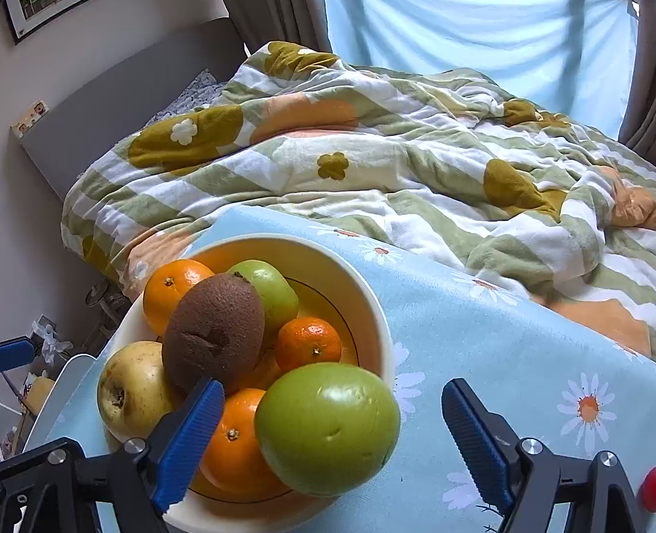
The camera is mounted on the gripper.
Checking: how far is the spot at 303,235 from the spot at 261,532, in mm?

224

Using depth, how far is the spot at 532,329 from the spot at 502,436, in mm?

143

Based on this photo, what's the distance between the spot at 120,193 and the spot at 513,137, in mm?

1047

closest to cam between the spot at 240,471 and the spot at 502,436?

spot at 502,436

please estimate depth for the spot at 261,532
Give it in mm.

99

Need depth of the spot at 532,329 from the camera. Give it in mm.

174

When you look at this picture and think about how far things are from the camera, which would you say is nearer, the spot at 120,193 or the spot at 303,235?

spot at 303,235

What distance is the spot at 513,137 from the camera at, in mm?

654

